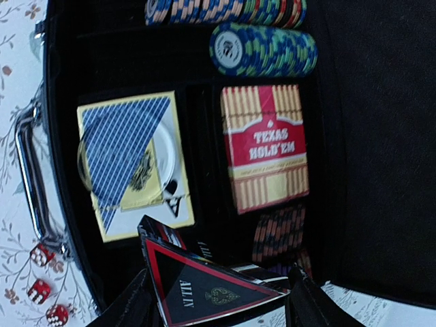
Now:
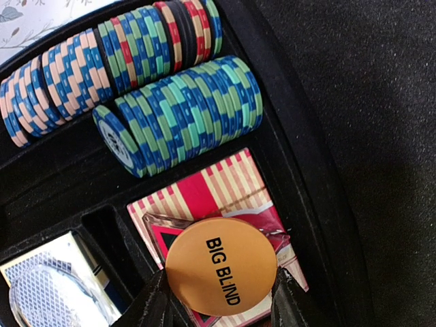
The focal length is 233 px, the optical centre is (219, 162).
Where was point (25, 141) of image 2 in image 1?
[161, 20]
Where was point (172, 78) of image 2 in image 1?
[276, 28]
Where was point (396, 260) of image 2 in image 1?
[368, 185]
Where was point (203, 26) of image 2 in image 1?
[297, 11]
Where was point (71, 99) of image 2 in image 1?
[214, 10]
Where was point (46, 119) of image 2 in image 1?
[190, 13]
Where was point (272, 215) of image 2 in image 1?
[301, 129]
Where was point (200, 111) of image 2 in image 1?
[289, 51]
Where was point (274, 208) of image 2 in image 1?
[302, 125]
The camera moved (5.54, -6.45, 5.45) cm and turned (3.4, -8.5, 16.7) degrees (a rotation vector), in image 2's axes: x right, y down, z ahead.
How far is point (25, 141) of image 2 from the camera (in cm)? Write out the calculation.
Same point in image 1: (161, 20)
Lens distortion: too large to triangulate
Estimated depth ≈ 8.9 cm
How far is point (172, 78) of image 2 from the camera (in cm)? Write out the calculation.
Same point in image 1: (276, 28)
Lens distortion: too large to triangulate
Estimated depth ≈ 9.3 cm
